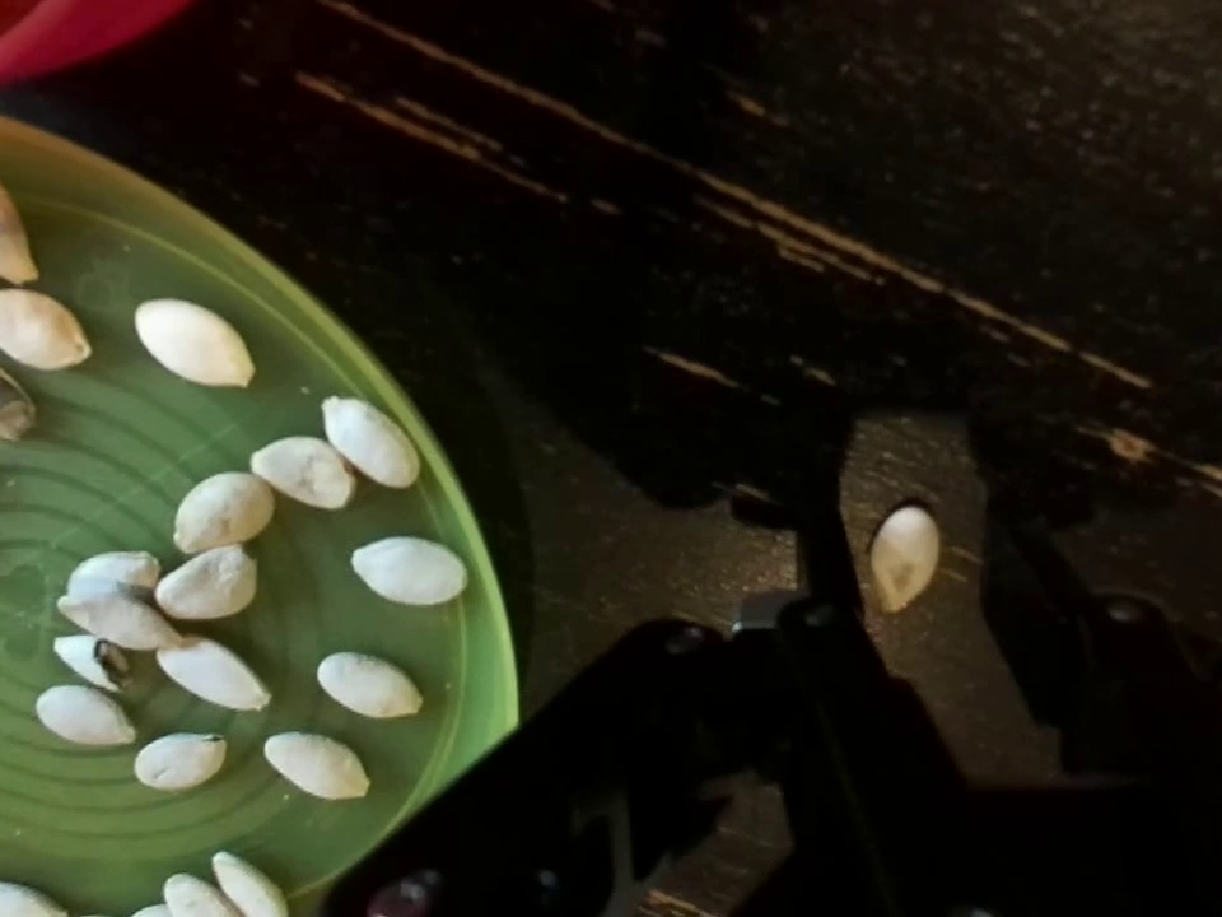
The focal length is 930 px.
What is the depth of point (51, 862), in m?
0.195
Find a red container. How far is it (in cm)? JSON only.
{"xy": [22, 49], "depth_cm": 9.9}
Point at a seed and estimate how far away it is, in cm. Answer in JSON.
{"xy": [406, 568], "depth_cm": 16.8}
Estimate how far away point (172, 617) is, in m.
0.172
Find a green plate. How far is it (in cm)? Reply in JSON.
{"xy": [50, 823], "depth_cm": 19.1}
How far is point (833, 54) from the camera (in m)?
0.145
